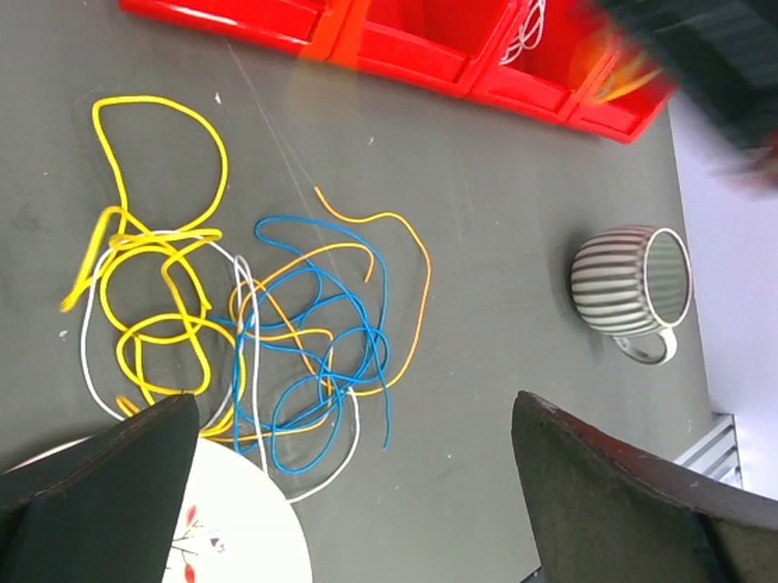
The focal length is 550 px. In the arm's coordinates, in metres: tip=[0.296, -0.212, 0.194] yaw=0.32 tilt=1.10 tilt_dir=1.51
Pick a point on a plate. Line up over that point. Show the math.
Plate: at (228, 573)
Going straight down, the gripper lands at: (159, 400)
Offset right in the picture ≈ 0.041 m
Offset up in the picture ≈ -0.097 m
Picture right, in the arm's axes = (cos(yaw), sin(yaw)) = (cos(0.32), sin(0.32)) = (0.949, 0.315)
Picture up, in the arm's axes = (-sin(yaw), cos(yaw)) = (-0.315, 0.949)
Move = offset right × picture right + offset up × picture up = 0.041 × (0.949, 0.315) + (-0.097) × (-0.315, 0.949) = (0.069, -0.079) m
Goal = tip + move = (0.296, -0.212) + (0.069, -0.079) = (0.365, -0.291) m
Distance to move = √(0.069² + (-0.079)²) = 0.105 m
Already lined up (within 0.02 m)? 0.105 ≥ 0.02, so no
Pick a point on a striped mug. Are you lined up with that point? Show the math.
Striped mug: at (631, 287)
Going straight down, the gripper lands at: (159, 400)
Offset right in the picture ≈ 0.366 m
Offset up in the picture ≈ 0.091 m
Picture right, in the arm's axes = (cos(yaw), sin(yaw)) = (cos(0.32), sin(0.32)) = (0.949, 0.315)
Picture up, in the arm's axes = (-sin(yaw), cos(yaw)) = (-0.315, 0.949)
Move = offset right × picture right + offset up × picture up = 0.366 × (0.949, 0.315) + 0.091 × (-0.315, 0.949) = (0.319, 0.202) m
Goal = tip + move = (0.296, -0.212) + (0.319, 0.202) = (0.615, -0.010) m
Distance to move = √(0.319² + 0.202²) = 0.378 m
Lined up (within 0.02 m)? 0.378 ≥ 0.02, so no
